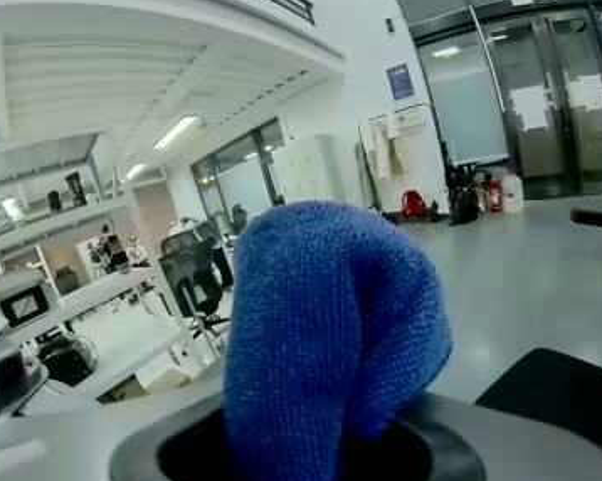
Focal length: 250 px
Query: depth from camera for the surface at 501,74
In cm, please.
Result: Approx. 245.3 centimetres
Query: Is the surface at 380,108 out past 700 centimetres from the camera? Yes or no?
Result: No
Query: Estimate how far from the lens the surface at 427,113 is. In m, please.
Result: Approx. 2.893 metres
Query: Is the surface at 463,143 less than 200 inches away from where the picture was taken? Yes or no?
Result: Yes
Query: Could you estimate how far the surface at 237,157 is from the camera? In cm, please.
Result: Approx. 543.3 centimetres
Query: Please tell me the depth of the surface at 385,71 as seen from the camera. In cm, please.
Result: Approx. 307.3 centimetres
